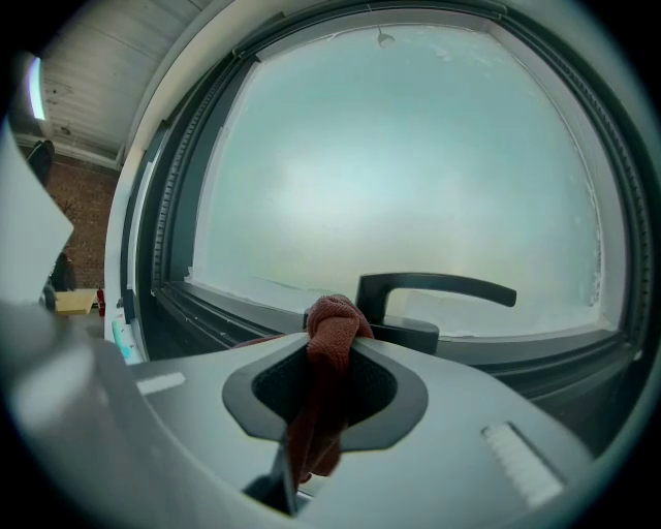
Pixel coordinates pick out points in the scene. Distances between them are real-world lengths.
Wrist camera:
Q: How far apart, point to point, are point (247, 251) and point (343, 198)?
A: 158 mm.
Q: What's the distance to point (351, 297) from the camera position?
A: 160 mm.
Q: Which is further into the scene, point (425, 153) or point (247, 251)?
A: Point (247, 251).
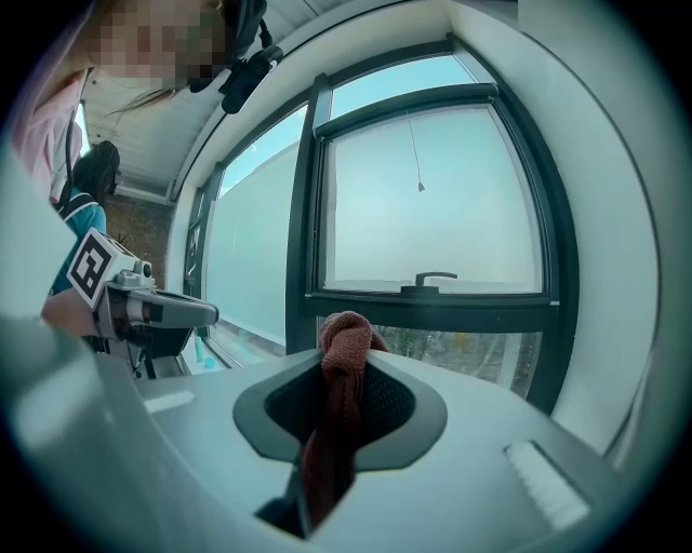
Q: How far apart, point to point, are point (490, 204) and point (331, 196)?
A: 547 mm.
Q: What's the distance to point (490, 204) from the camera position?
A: 359 mm.
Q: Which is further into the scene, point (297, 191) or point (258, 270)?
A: Point (258, 270).
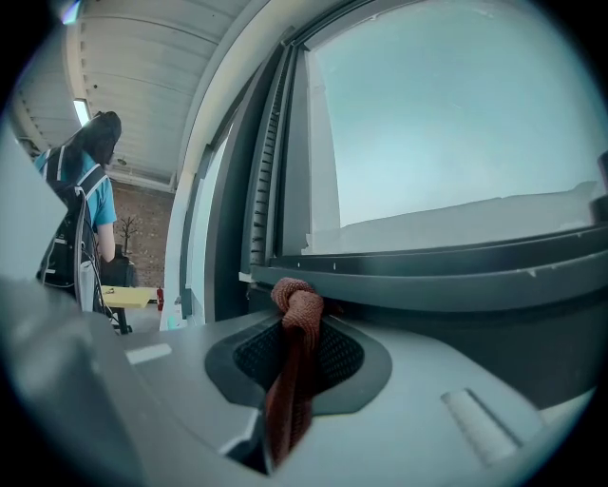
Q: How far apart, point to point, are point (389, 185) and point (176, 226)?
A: 2818 mm.
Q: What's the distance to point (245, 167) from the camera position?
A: 184 mm.
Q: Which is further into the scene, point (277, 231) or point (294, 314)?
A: Point (277, 231).
